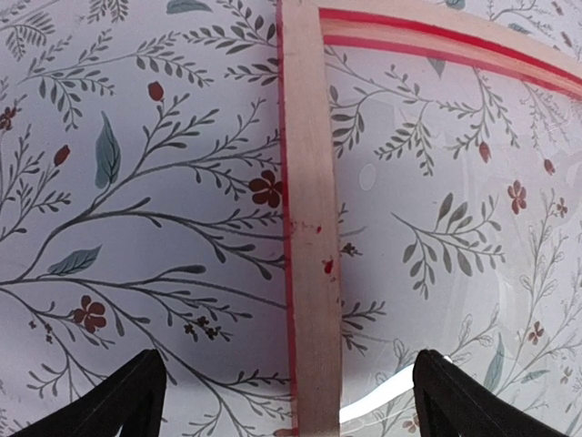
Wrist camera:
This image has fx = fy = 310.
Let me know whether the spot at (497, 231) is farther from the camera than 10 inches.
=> No.
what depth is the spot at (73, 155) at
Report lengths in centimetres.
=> Close to 10.9 centimetres.
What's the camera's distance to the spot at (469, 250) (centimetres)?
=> 12.5 centimetres, roughly.
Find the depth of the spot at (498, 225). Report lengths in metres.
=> Looks like 0.128 metres.
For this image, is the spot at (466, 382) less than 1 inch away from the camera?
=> No.
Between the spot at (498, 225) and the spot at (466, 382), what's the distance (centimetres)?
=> Roughly 9.2 centimetres in a straight line.
